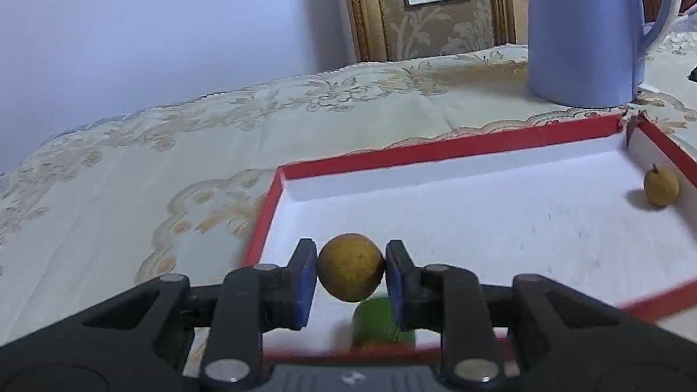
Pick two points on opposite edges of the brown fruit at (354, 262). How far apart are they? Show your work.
Real size ≈ 2.2 cm
Opposite edges: (326, 290), (374, 243)
Size in pixels = √((374 − 326)² + (290 − 243)²) = 67 px
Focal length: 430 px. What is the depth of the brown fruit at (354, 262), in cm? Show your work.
Depth = focal length × real size ÷ size in pixels = 430 × 2.2 ÷ 67 = 14.1 cm
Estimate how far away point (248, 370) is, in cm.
6.1
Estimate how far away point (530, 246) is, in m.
0.25
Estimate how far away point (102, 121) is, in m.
0.68
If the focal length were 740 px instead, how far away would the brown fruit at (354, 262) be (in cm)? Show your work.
Depth = focal length × real size ÷ size in pixels = 740 × 2.2 ÷ 67 = 24.3 cm
